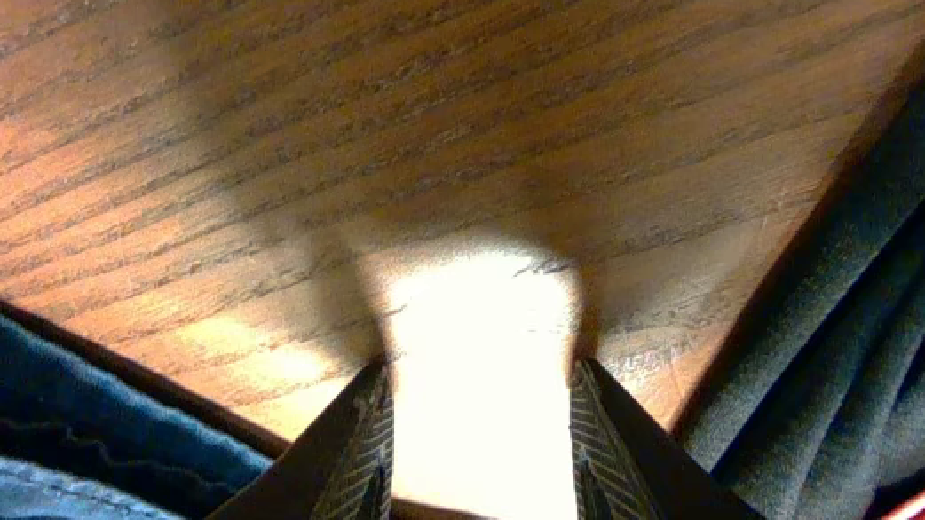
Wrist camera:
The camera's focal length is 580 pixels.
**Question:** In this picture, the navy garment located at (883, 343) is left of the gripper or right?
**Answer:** Right, no doubt.

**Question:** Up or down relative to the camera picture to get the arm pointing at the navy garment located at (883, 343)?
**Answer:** Should be up.

